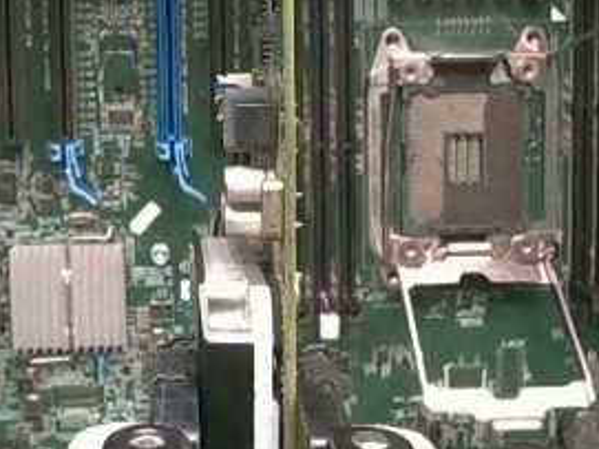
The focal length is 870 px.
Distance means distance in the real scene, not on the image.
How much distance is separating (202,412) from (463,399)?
0.686 feet

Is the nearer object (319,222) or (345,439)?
(345,439)

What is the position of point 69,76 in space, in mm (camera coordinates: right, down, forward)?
(-87, -56, 321)

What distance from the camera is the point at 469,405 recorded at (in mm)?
321

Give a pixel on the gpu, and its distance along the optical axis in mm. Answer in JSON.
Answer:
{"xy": [242, 306], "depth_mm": 136}

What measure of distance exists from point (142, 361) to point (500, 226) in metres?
0.152

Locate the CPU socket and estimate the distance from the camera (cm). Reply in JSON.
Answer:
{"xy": [458, 138], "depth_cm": 35.3}

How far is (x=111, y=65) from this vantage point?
0.328m

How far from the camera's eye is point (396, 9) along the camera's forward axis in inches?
13.41

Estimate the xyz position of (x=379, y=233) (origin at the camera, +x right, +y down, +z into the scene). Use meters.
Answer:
(0.031, 0.003, 0.355)

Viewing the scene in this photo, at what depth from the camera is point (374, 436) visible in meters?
0.117

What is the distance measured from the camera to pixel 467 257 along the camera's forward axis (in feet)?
1.165

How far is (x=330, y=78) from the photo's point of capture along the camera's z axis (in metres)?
0.340

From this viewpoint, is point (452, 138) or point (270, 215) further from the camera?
point (452, 138)

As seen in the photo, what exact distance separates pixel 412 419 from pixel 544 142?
0.123 m

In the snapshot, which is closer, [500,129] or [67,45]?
[67,45]

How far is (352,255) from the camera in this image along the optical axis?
353mm

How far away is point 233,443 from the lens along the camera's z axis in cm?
12.9

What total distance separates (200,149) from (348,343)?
0.099m
